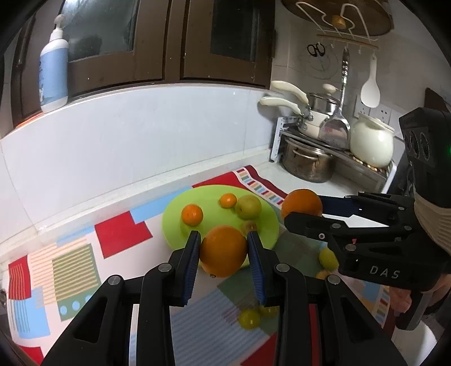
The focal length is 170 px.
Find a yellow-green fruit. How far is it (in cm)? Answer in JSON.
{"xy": [327, 260], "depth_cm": 23.4}
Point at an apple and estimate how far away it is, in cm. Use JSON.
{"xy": [248, 207], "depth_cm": 32.0}
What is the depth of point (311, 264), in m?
0.258
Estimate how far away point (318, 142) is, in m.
0.438
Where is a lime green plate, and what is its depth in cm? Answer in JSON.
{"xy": [205, 196], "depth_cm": 38.6}
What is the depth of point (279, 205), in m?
0.394
